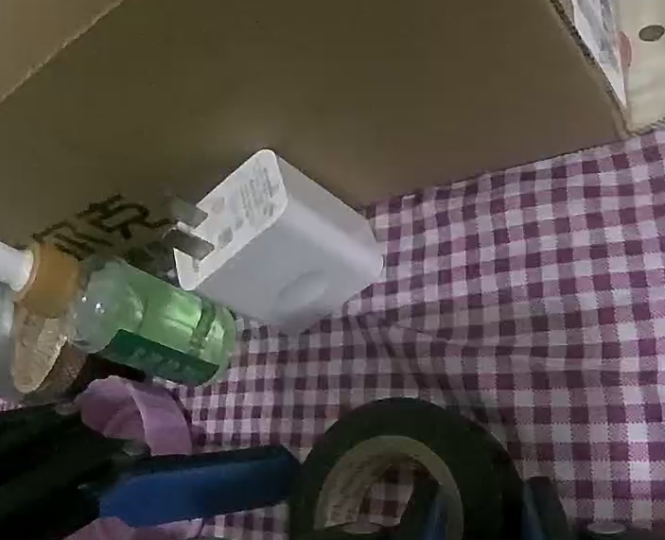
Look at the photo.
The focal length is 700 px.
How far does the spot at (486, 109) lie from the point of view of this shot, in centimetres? It's 17.2 centimetres away.
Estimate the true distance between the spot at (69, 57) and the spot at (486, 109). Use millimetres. Around 106 millimetres, point to point.
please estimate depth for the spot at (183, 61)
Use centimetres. 16.4 centimetres.
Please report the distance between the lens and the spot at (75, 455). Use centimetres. Somewhere near 17.3 centimetres.
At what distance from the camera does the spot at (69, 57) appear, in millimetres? I'd say 162 millimetres.
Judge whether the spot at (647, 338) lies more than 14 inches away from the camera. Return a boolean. false
